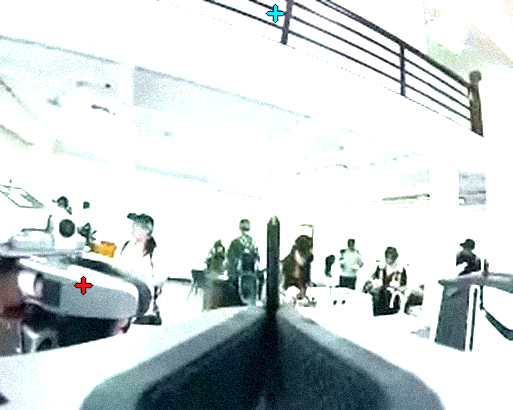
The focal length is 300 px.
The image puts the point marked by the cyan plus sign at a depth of 7.8 ft.
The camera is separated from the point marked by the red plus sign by 0.6 ft.
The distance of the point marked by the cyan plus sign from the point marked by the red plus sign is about 9.3 ft.
